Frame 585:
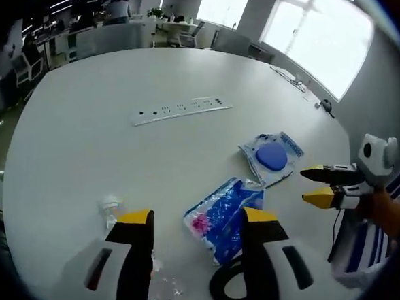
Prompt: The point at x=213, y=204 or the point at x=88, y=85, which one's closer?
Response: The point at x=213, y=204

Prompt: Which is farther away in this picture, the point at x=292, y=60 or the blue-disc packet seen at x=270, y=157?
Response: The point at x=292, y=60

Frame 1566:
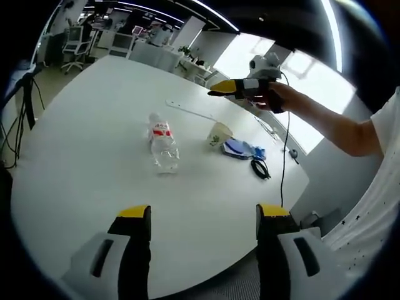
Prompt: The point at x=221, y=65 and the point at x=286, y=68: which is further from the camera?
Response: The point at x=221, y=65

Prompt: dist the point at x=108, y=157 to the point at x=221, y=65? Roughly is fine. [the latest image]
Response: 469 centimeters

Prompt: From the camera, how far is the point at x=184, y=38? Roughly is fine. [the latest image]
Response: 403 centimeters

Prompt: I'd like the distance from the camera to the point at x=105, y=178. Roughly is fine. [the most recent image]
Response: 19 centimeters

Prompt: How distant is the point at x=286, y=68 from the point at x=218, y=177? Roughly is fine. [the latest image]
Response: 320 centimeters

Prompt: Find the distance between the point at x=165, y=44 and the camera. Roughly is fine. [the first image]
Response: 301 centimeters

